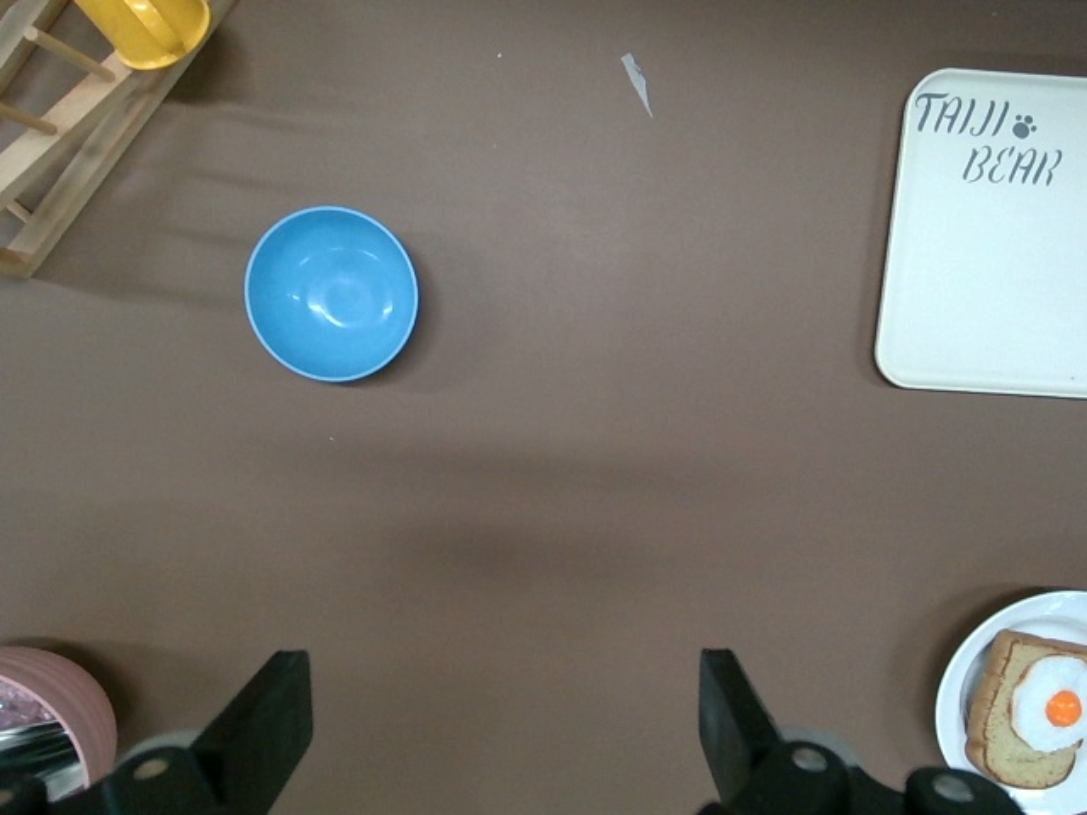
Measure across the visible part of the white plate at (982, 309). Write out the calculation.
Real span ≈ 26.6 cm
Opposite edges: (980, 391), (997, 73)
Span in pixels = sqrt((997 - 980)^2 + (391 - 73)^2) = 318 px
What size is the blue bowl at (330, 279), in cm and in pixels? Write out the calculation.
Real span ≈ 13.6 cm
Opposite edges: (331, 206), (331, 381)
Span in pixels = 381 - 206 = 175 px
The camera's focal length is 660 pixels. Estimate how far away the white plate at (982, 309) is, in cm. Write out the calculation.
Distance from the camera = focal length * real span / span in pixels = 660 * 26.6 / 318 = 55.2 cm
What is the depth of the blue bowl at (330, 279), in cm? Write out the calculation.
Distance from the camera = focal length * real span / span in pixels = 660 * 13.6 / 175 = 51.3 cm
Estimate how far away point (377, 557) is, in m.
0.59
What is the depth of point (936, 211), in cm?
55.7
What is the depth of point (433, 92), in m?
0.54
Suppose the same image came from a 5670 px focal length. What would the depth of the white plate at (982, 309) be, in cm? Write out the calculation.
Distance from the camera = focal length * real span / span in pixels = 5670 * 26.6 / 318 = 474.3 cm
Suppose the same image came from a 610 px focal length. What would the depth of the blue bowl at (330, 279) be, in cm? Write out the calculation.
Distance from the camera = focal length * real span / span in pixels = 610 * 13.6 / 175 = 47.4 cm
